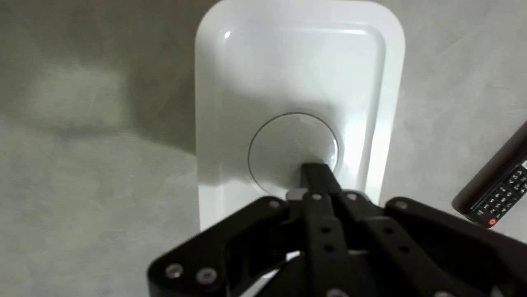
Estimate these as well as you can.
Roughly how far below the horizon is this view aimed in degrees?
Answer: 69°
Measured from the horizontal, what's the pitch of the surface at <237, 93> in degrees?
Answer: 1°
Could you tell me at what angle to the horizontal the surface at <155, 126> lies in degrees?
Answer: 0°
